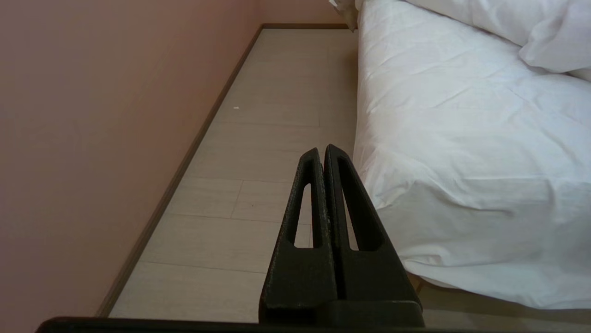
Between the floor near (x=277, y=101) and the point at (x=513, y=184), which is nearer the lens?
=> The point at (x=513, y=184)
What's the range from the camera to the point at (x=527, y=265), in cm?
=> Approx. 55.6 cm
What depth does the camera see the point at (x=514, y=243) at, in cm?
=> Approx. 52.1 cm
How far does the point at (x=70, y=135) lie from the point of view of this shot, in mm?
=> Approx. 728 mm
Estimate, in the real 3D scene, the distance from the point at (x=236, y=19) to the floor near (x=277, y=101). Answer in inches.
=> Approx. 25.2 in
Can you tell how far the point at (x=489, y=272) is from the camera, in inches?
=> Approx. 22.4 in
